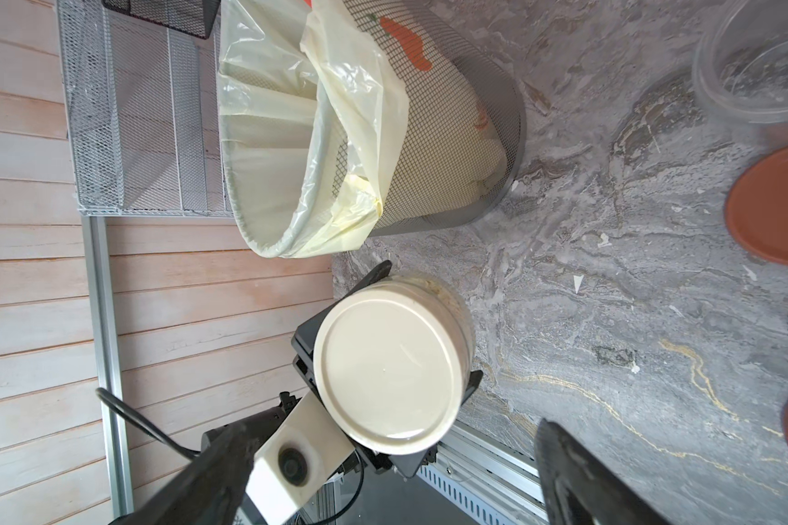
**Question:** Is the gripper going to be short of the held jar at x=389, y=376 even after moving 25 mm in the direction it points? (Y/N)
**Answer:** Y

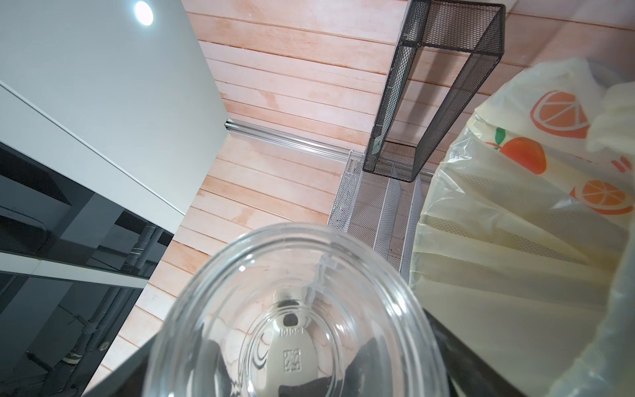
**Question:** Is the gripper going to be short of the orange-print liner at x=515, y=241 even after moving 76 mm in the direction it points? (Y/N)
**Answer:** Y

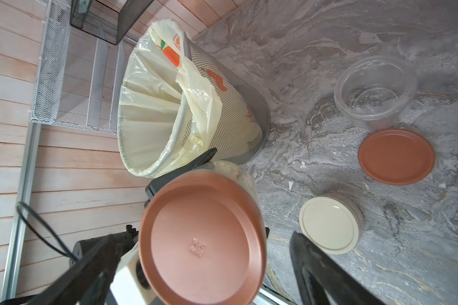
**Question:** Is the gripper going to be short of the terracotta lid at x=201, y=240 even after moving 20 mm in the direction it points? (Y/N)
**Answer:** N

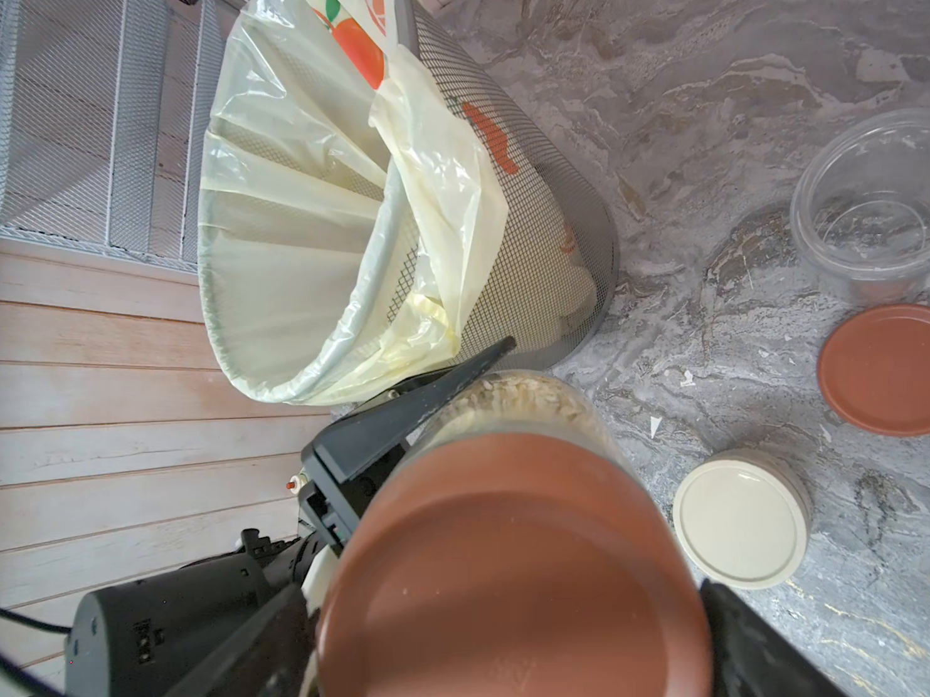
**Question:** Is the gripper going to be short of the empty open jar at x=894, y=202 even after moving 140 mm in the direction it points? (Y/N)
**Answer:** Y

